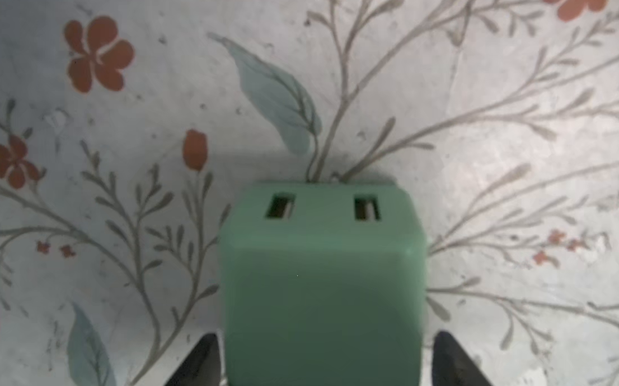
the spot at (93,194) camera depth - 9.9 centimeters.
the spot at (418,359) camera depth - 7.8 centimeters.
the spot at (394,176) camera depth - 9.0 centimeters.
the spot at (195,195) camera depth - 9.7 centimeters.
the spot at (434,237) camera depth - 9.6 centimeters.
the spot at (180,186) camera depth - 9.6 centimeters.
